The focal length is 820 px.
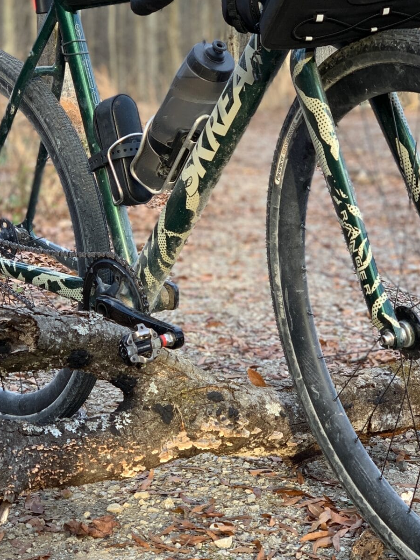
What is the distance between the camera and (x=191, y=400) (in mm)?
2370

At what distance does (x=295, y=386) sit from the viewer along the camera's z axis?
2177mm

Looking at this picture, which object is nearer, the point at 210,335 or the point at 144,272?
the point at 144,272

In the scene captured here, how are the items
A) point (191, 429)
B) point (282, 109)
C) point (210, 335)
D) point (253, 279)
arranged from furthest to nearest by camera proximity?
1. point (282, 109)
2. point (253, 279)
3. point (210, 335)
4. point (191, 429)

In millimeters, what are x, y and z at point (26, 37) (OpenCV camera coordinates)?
(-2437, -3219, 10725)

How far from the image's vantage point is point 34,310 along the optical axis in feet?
7.33

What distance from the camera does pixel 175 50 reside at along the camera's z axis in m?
21.6

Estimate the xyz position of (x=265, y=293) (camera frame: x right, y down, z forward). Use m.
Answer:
(0.33, 0.08, 4.90)

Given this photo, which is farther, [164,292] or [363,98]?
[164,292]

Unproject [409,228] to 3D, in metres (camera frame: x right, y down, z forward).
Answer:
(1.68, -0.44, 7.02)

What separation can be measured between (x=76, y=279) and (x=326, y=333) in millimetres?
1701

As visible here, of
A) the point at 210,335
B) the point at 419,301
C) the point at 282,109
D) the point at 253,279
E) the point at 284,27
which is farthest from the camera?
the point at 282,109

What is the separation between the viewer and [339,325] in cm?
410

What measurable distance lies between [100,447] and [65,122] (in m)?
1.03

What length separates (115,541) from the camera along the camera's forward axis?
2188 mm

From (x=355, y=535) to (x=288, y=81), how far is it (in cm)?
1492

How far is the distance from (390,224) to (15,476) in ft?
15.9

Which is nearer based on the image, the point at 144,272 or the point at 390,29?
the point at 390,29

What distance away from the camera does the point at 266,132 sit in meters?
16.7

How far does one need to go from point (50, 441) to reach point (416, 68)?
53.2 inches

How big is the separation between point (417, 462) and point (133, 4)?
1586mm

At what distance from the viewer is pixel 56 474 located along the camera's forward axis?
2.24 metres

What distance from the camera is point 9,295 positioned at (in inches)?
114
